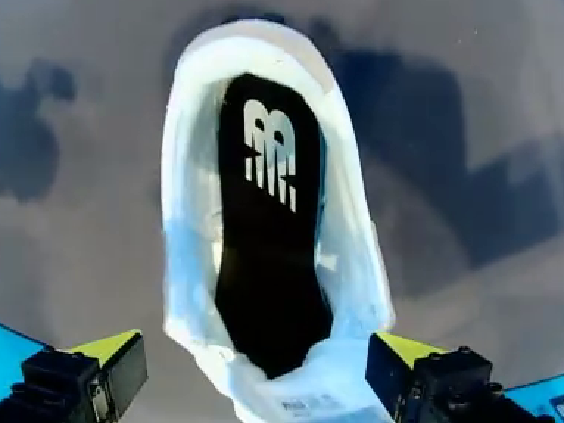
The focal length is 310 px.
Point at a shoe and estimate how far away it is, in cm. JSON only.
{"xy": [239, 140], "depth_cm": 16.4}
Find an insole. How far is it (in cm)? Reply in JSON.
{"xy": [265, 277], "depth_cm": 18.4}
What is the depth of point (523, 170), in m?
0.194
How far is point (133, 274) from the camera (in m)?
0.244
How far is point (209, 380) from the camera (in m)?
0.274
